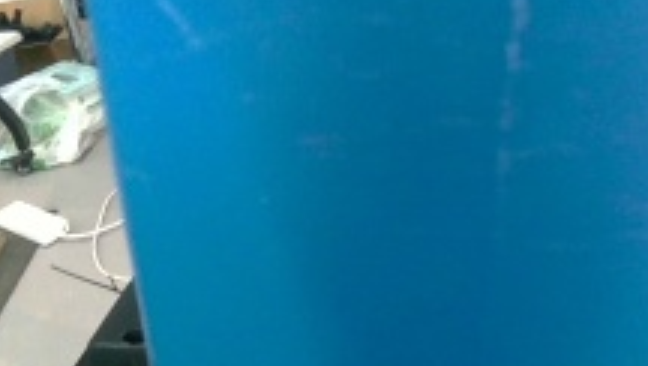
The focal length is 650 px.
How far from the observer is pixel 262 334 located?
51 mm

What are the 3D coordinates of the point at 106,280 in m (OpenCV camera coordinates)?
(-0.529, 0.238, 1.562)

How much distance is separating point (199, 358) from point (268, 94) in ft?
0.076

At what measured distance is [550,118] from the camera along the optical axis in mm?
43

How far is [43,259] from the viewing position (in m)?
1.652

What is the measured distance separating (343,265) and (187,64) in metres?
0.018

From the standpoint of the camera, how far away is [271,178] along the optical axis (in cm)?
4.6

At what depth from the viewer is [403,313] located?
0.163 feet

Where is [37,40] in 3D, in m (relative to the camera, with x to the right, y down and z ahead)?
(-1.187, -0.587, 2.738)

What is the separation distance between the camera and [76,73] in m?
2.376

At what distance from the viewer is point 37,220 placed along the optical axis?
178.6 centimetres

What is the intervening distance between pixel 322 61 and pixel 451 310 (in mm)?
21

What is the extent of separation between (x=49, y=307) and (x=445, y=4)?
160.7 centimetres

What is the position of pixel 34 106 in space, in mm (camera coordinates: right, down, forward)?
(-947, -248, 2144)

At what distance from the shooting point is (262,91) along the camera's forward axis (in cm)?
4.3

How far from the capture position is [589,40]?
0.042 meters
